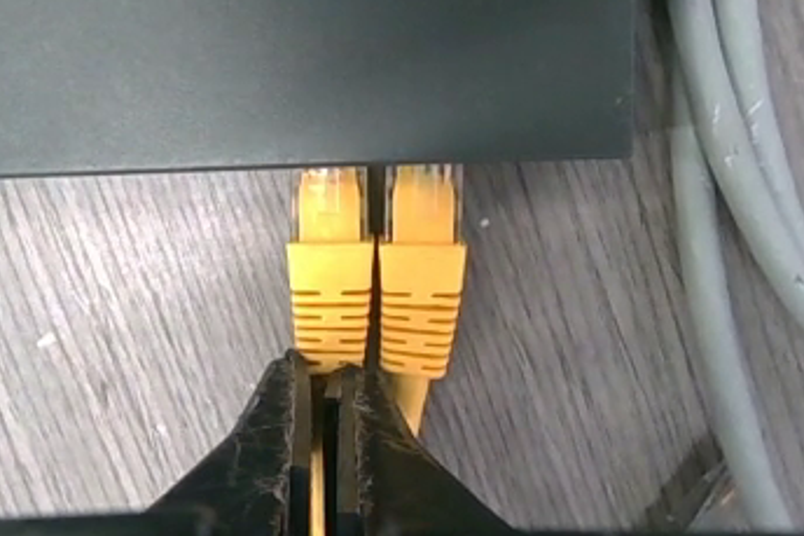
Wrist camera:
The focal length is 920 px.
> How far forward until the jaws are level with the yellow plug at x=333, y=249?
9 millimeters
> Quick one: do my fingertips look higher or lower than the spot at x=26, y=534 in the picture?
higher
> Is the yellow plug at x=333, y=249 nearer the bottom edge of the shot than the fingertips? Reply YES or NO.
NO
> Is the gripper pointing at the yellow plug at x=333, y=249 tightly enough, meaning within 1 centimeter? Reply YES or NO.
NO
